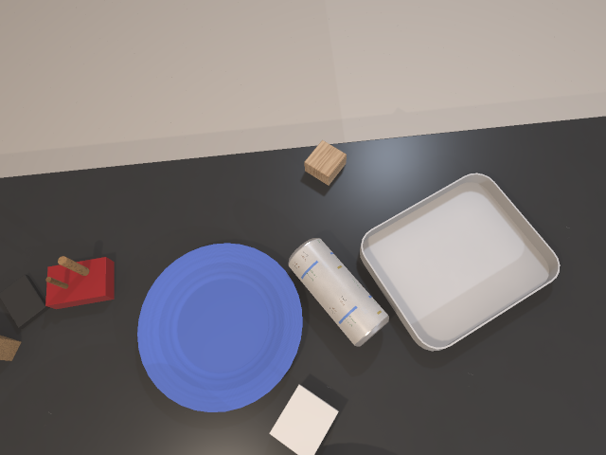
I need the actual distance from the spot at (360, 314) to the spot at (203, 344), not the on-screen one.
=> 199mm.
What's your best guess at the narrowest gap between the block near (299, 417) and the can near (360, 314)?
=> 70mm.
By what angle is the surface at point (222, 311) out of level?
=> 0 deg.
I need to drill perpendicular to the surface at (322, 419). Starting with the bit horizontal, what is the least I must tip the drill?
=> 90 deg.
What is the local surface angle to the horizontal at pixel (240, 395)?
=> 25 deg.
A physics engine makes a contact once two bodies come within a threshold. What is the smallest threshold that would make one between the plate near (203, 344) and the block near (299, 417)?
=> 20mm.
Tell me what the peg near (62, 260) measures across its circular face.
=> 11mm.
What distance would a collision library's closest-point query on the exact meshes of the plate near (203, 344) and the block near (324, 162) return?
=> 134mm.
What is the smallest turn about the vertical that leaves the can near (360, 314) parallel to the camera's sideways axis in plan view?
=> 51 deg.
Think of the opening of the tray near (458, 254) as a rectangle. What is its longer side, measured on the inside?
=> 200mm.
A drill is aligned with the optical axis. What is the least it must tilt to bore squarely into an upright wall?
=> 69 deg.
